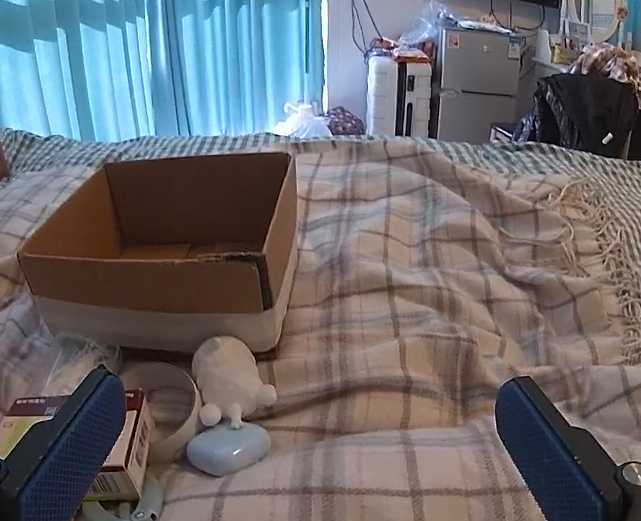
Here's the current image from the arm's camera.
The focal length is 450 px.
Along the viewing direction, how far away is the pale blue case at pixel 227,449? Give it in centimetres.

25.7

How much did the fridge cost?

The photo can't tell

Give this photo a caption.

An open cardboard box and a few small items sit on a plaid blanket in a bedroom with blue curtains.

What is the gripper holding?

Nothing

How far are the pale blue case at pixel 227,449 and the white plush at pixel 231,373 from each other? Give it in centimetres.

6.0

In this picture, how far from the camera is the white plush at pixel 231,373? Give it in centimetres.

30.3

